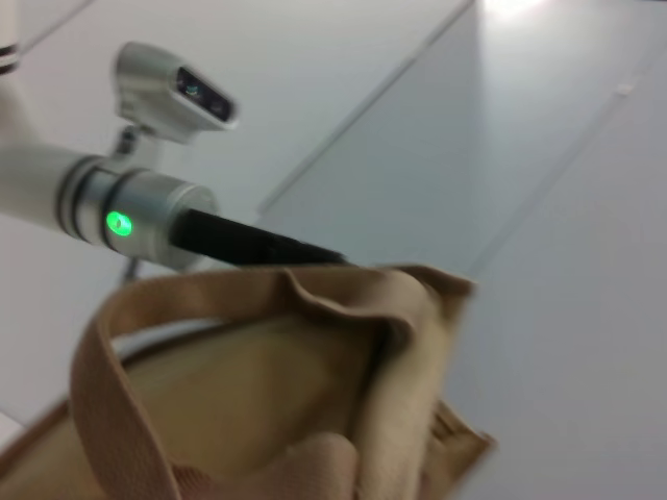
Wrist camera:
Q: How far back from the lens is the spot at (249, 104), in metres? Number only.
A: 0.952
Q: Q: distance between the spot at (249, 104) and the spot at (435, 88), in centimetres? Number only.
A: 30.1
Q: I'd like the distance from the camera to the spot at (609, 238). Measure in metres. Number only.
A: 0.723
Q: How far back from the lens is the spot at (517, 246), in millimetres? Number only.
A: 775
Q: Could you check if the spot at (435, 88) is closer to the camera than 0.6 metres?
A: No
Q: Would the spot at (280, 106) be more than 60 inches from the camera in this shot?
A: No
